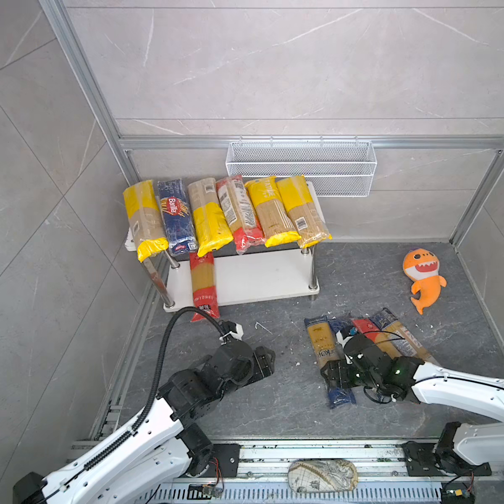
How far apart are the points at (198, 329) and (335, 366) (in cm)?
47.7
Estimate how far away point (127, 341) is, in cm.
100.9
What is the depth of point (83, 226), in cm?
81.3
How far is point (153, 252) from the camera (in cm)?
70.5
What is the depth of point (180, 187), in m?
0.840
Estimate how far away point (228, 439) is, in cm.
79.8
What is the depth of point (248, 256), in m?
1.088
